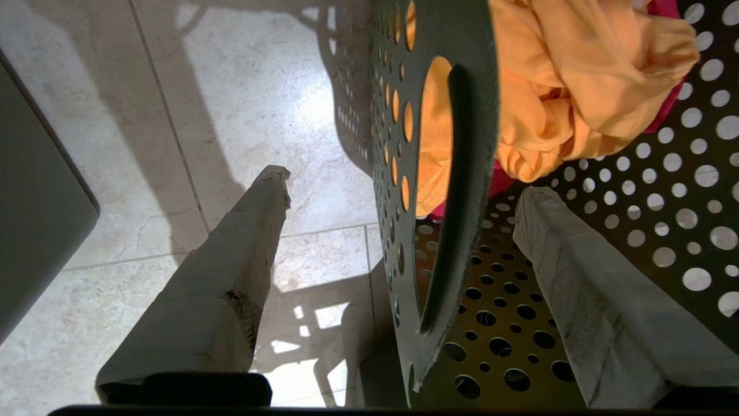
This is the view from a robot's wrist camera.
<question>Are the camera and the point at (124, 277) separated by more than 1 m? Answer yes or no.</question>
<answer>No.</answer>
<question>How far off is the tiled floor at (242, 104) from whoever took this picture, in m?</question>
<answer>0.457 m.</answer>
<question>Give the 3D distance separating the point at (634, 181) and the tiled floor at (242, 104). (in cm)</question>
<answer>42.9 cm.</answer>
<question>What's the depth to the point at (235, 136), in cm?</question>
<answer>47.8 cm.</answer>
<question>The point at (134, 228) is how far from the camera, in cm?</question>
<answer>50.7 cm.</answer>
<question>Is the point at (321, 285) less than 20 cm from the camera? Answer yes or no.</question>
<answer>No.</answer>
